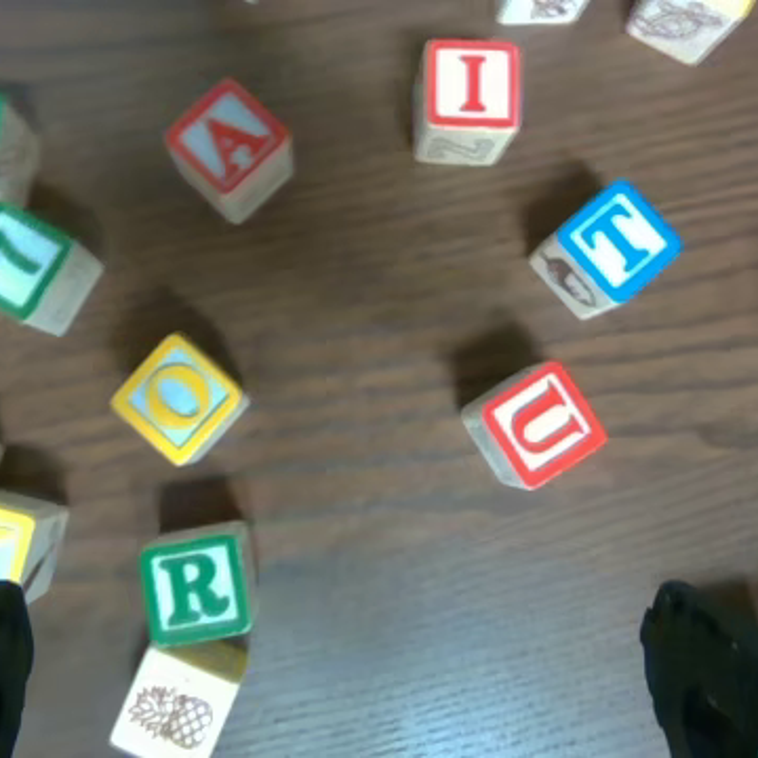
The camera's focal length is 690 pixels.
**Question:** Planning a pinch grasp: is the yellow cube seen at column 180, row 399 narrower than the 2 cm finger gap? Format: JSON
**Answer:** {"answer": false}

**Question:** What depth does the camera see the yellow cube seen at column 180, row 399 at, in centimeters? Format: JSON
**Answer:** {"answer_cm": 20.7}

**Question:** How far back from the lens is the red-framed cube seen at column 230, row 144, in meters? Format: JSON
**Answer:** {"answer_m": 0.215}

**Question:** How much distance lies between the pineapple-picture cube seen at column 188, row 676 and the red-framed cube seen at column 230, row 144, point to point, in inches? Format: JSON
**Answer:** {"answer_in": 6.4}

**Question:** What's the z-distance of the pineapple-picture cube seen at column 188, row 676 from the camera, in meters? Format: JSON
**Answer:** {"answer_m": 0.200}

